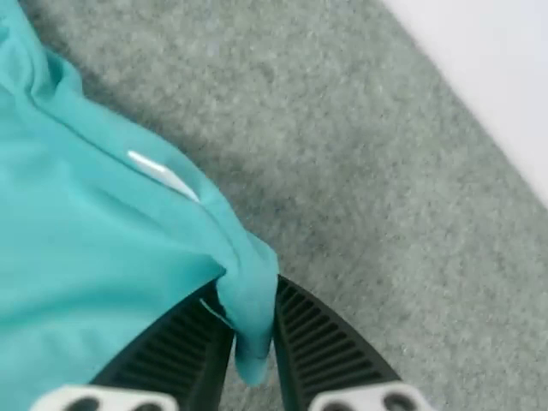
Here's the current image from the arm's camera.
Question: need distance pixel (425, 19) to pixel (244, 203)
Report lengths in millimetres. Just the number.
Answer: 173

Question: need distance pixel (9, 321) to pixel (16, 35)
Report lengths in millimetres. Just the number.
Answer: 99

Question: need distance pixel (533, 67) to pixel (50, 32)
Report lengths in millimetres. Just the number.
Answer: 272

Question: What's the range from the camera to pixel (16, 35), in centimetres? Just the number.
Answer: 13.2

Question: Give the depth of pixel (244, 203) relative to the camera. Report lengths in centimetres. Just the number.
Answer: 19.6

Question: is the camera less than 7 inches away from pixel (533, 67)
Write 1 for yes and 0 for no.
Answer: 0

